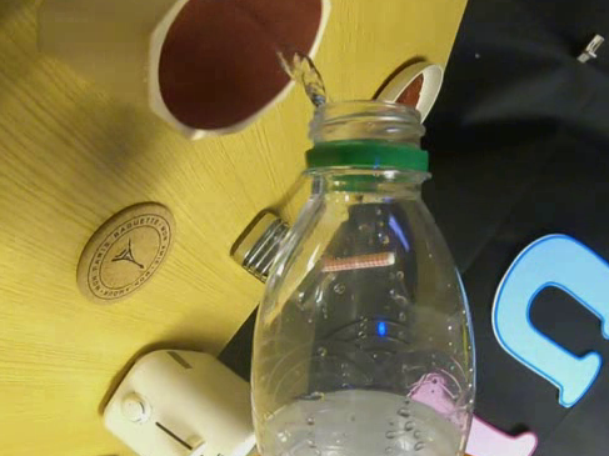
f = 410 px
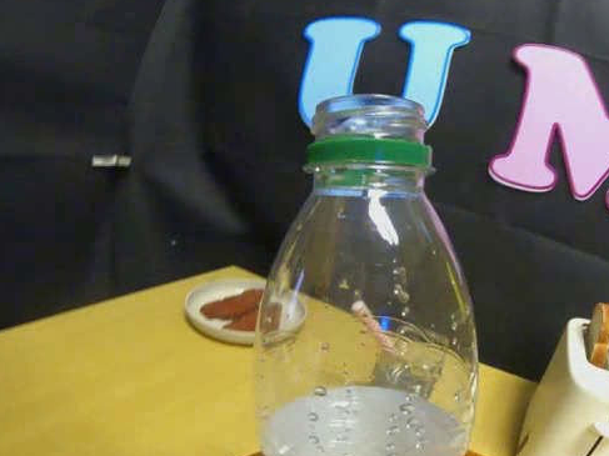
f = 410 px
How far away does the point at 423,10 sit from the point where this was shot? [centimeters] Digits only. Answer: 66.4
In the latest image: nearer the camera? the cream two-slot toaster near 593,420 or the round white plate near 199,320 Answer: cream two-slot toaster
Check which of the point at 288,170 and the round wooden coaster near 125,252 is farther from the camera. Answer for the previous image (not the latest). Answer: point at 288,170
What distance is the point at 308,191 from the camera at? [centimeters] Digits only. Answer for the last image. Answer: 82.2
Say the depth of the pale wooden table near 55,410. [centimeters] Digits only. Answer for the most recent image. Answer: 36.7
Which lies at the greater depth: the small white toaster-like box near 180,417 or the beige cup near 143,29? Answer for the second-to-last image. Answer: small white toaster-like box
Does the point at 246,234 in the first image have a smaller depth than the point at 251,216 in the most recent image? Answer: yes
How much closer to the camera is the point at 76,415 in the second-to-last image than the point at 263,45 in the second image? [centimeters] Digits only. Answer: 52.5
